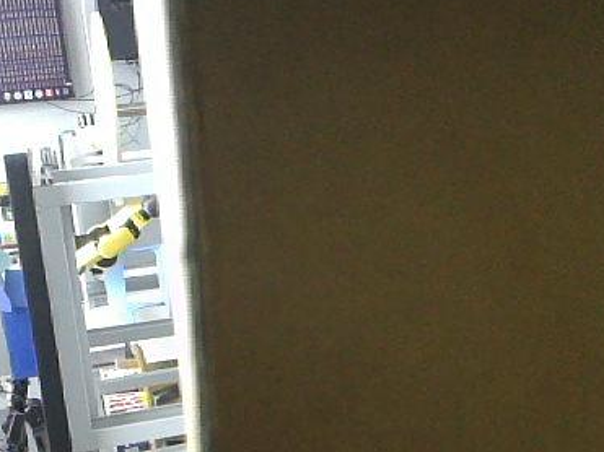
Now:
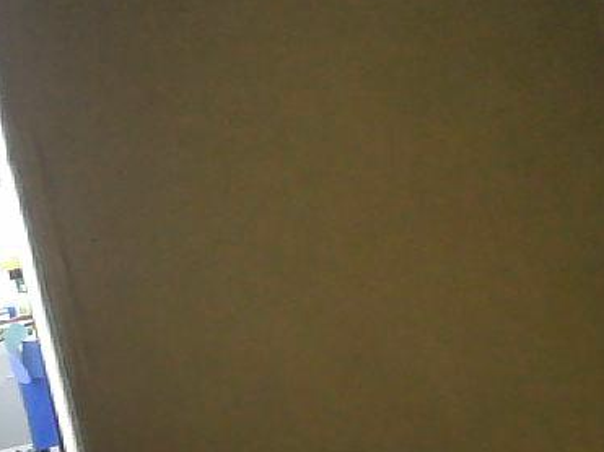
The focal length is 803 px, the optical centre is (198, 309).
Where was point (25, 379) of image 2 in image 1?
[7, 308]
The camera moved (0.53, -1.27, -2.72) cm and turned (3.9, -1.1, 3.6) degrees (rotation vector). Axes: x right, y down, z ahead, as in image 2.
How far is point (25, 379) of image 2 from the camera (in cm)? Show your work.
Match in image 1: (7, 308)
Lens distortion: small
Corrected for the turn = (7, 308) rotated by (-3.9, 1.1, -3.6) degrees = (25, 374)
Parallax in y = 374 − 379 = -5 px, too small to triangulate
Estimated depth ≈ 213.4 cm
